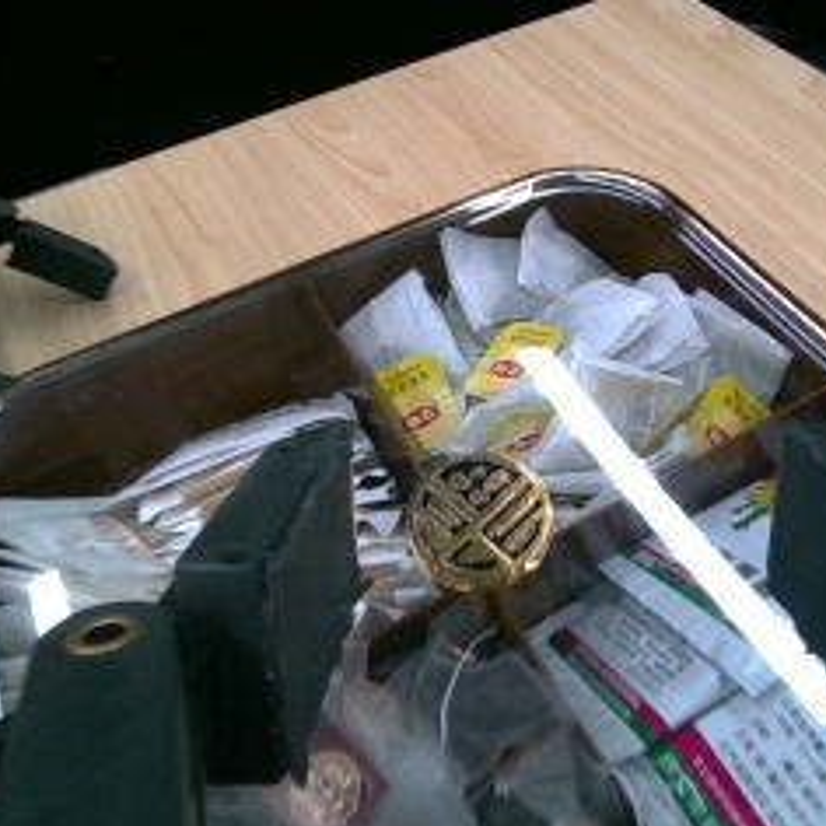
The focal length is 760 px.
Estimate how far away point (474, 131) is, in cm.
40.9
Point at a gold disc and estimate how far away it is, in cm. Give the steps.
Location: (481, 502)
Edge pixels: (407, 521), (551, 521)
Span in pixels = 551 - 407 = 144 px
Actual span ≈ 3.3 cm
Distance = focal length · actual span / span in pixels = 760 · 3.3 / 144 = 17.4 cm
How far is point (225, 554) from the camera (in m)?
0.07
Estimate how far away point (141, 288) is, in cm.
34.5
